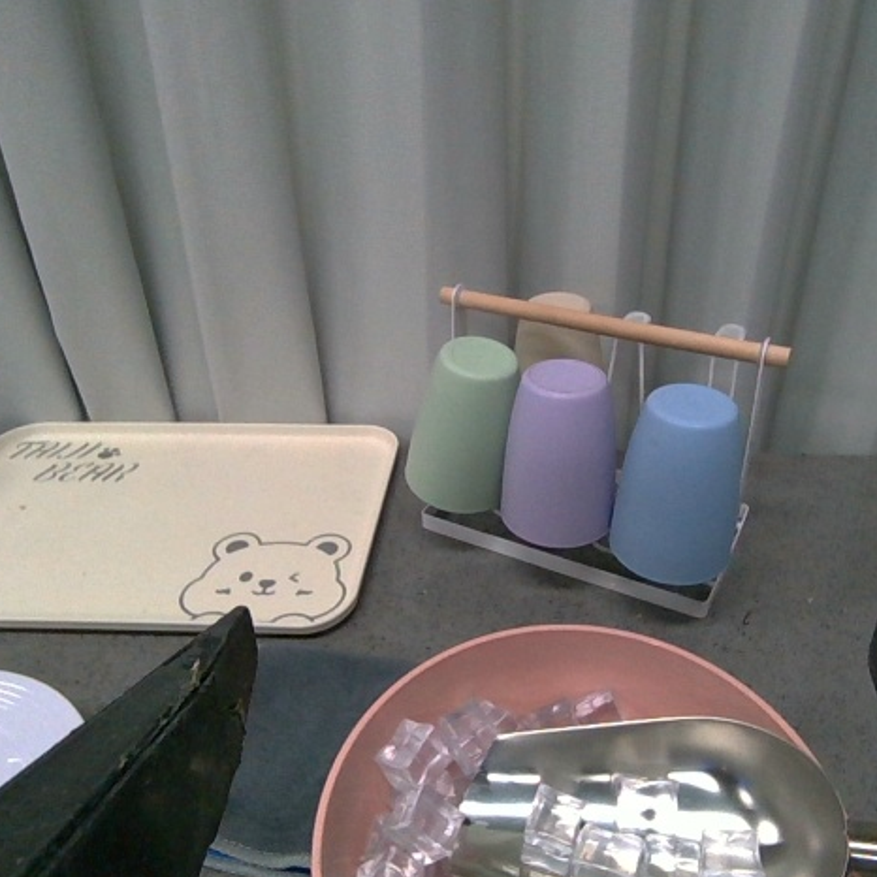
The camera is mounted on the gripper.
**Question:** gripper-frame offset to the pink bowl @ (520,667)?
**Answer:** right by 0.8 centimeters / down by 19.9 centimeters / forward by 18.8 centimeters

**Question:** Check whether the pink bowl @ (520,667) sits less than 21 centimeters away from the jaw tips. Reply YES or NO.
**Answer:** NO

